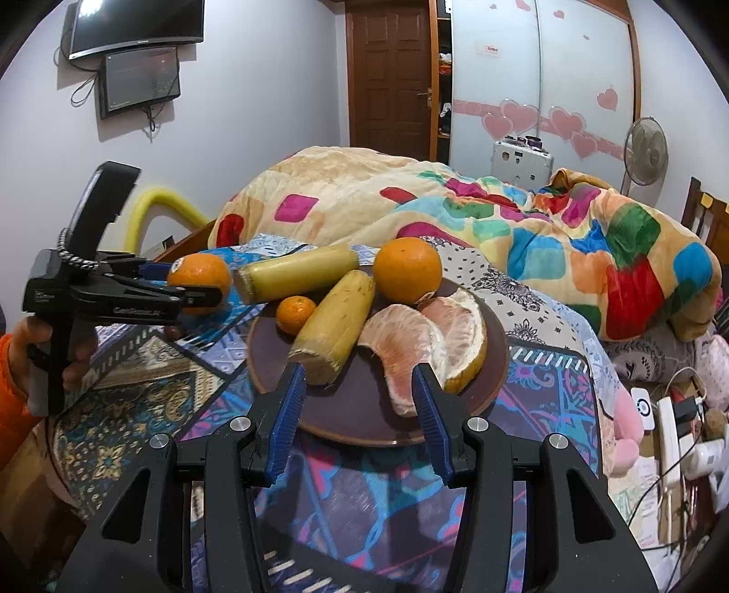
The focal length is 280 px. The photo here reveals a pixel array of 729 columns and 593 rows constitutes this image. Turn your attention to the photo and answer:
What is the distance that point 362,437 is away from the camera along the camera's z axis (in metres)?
0.134

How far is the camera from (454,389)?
155mm

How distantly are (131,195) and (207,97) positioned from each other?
26.56 inches

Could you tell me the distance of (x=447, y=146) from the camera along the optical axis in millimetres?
1728

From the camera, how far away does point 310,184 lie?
2.129 ft

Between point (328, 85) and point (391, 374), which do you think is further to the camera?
point (328, 85)

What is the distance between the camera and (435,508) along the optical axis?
118 millimetres

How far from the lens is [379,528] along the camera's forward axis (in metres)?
0.111

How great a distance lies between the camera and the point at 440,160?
5.961 feet

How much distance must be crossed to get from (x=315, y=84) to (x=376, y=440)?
103.43 inches

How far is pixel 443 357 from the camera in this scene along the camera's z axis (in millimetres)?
156

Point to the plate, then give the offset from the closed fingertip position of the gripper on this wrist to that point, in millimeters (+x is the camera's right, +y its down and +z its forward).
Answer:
(494, 365), offset (93, 6, 44)

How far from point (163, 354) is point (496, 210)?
0.681 metres

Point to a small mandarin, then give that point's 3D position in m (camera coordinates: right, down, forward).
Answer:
[295, 314], at (-0.046, 0.009, 0.211)

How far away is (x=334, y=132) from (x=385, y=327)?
9.133 feet

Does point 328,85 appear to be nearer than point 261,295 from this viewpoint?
No

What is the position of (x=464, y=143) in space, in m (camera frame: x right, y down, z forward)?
(0.752, -1.109, 1.639)

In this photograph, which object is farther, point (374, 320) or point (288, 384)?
point (374, 320)

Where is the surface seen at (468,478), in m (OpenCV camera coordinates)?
(0.031, 0.048, 0.062)
